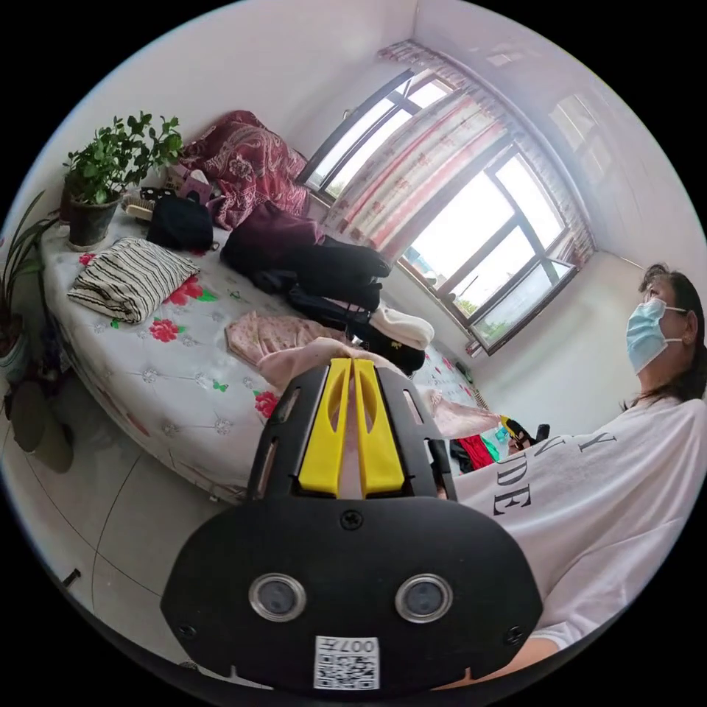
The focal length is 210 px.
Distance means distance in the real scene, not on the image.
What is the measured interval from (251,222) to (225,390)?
26.96 inches

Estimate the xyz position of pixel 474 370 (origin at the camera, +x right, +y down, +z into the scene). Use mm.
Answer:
(1609, 135, 2534)

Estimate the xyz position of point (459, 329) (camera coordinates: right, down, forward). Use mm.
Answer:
(1276, -375, 2354)

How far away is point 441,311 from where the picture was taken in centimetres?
225.3

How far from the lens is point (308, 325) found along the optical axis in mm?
814

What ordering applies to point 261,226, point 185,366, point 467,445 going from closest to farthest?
point 185,366
point 261,226
point 467,445

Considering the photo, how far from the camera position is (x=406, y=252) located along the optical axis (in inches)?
84.59

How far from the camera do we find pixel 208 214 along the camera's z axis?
0.70 metres

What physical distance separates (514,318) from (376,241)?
1.93 metres

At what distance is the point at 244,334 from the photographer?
1.889 ft

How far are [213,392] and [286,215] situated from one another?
2.554 ft

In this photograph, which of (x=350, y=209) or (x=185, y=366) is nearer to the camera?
(x=185, y=366)

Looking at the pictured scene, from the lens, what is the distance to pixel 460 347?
2488 millimetres

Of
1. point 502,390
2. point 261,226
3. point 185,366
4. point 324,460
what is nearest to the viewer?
point 324,460

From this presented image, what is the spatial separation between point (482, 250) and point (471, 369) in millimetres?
1558

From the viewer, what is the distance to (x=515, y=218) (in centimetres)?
171.2

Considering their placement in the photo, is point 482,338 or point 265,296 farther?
point 482,338

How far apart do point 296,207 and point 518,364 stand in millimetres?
2895

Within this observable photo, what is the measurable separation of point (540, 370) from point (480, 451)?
1528 millimetres

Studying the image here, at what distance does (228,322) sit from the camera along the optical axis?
0.58 meters

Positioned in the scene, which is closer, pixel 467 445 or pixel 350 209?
pixel 467 445

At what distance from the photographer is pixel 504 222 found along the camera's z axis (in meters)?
1.78

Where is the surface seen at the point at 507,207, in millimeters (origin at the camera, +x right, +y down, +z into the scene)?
(1810, -1813, 1652)
